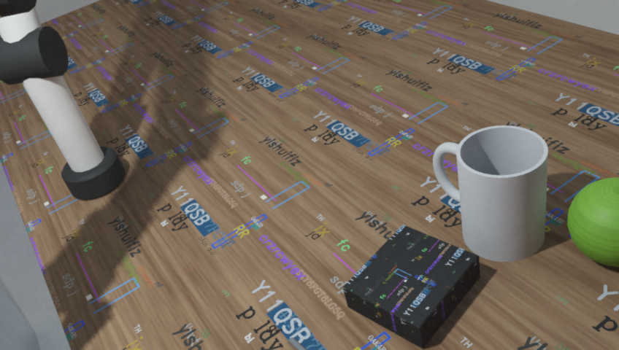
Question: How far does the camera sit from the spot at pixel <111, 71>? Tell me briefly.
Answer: Estimated at 102.7 centimeters.

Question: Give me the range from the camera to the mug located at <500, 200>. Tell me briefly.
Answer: Around 46.8 centimeters.

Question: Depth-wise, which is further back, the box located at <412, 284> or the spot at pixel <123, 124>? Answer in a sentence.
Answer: I'd go with the spot at pixel <123, 124>.

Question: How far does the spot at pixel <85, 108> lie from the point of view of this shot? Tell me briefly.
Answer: 93.0 centimeters, roughly.

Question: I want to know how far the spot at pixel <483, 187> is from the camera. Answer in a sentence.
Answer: It's roughly 46.7 centimeters from the lens.

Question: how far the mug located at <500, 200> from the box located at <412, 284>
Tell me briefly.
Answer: Around 9.7 centimeters, point to point.

